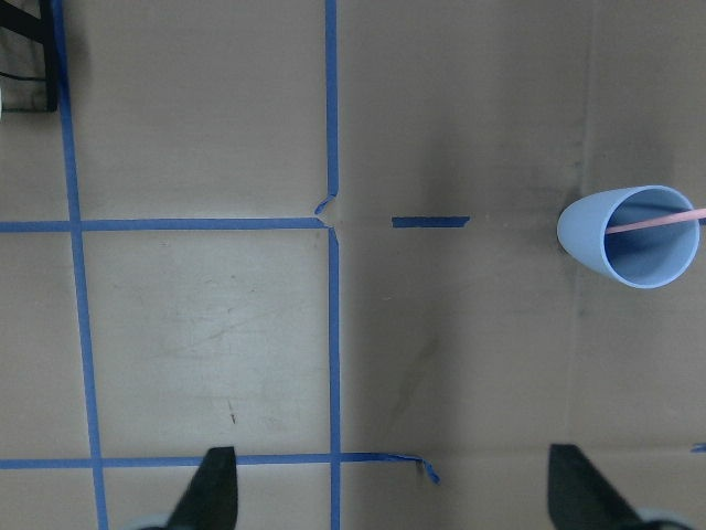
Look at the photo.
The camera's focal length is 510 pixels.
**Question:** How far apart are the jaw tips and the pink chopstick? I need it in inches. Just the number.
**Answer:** 14.4

